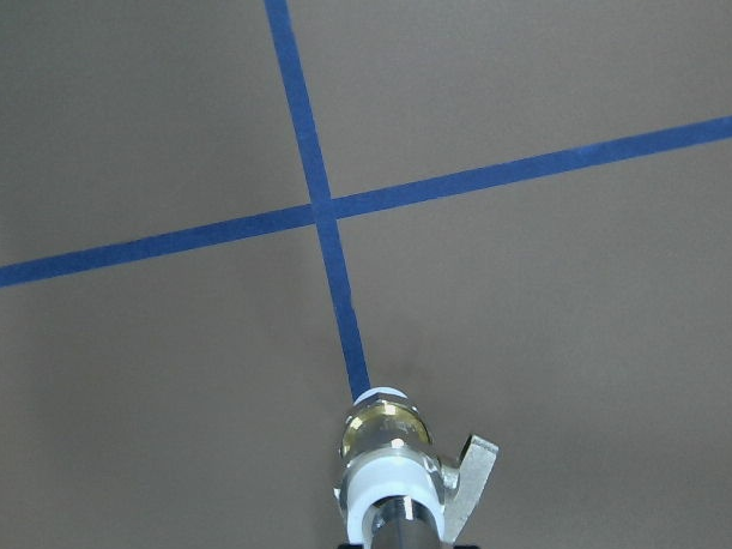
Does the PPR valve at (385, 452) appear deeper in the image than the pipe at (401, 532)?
yep
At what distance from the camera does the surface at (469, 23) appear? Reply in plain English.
From where the picture was taken, the surface at (469, 23) is about 25.3 centimeters away.
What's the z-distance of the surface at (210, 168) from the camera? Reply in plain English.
From the lens, the surface at (210, 168) is about 26.3 centimeters away.
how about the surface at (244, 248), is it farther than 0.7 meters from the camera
nope
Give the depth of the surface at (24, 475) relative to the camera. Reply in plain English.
The depth of the surface at (24, 475) is 28.4 centimeters.
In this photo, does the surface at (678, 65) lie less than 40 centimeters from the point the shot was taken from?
yep
